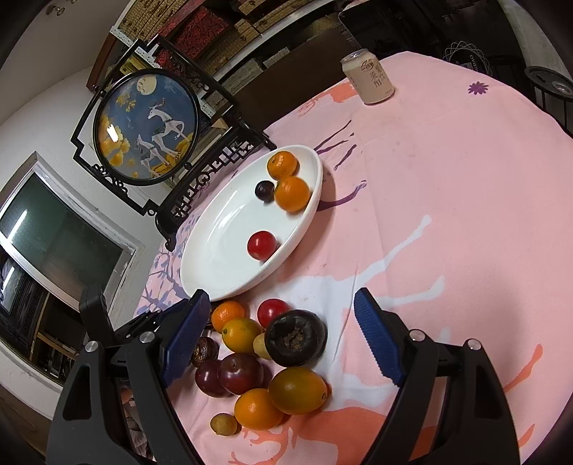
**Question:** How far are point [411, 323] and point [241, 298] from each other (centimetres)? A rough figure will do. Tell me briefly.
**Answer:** Looks like 18cm.

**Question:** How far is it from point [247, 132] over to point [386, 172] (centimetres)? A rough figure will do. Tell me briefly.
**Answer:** Approximately 39cm.

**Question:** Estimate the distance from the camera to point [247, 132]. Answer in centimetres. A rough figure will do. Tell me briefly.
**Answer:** About 49cm from the camera.

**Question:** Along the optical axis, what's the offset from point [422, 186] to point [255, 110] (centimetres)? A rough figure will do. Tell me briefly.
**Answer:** By about 92cm.

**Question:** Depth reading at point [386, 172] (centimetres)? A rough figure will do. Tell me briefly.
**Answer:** Maybe 20cm.

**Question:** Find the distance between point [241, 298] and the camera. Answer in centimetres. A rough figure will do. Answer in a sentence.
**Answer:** Its depth is about 24cm.

